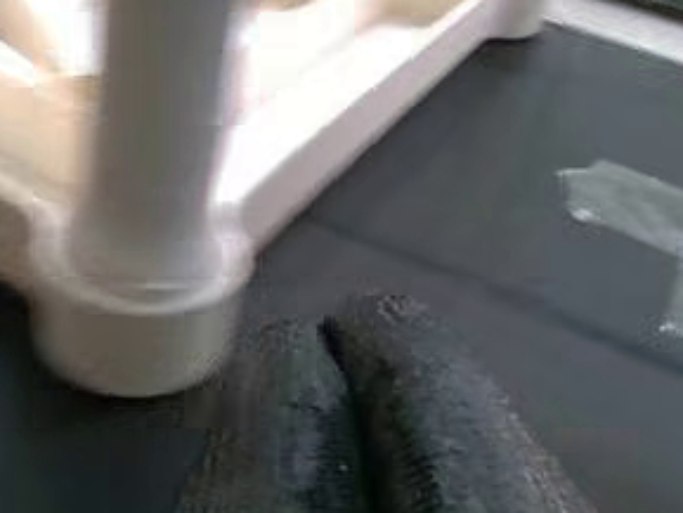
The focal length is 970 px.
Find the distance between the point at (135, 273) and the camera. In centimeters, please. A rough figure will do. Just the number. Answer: 25
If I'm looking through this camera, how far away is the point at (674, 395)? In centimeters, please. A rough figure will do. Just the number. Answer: 36
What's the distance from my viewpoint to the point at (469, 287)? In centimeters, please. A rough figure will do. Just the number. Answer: 39
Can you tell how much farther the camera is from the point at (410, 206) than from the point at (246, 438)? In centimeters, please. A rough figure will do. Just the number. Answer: 35
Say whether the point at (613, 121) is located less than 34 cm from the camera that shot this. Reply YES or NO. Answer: NO
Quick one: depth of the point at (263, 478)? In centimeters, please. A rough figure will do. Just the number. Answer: 7
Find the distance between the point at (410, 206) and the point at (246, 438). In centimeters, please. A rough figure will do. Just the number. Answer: 35
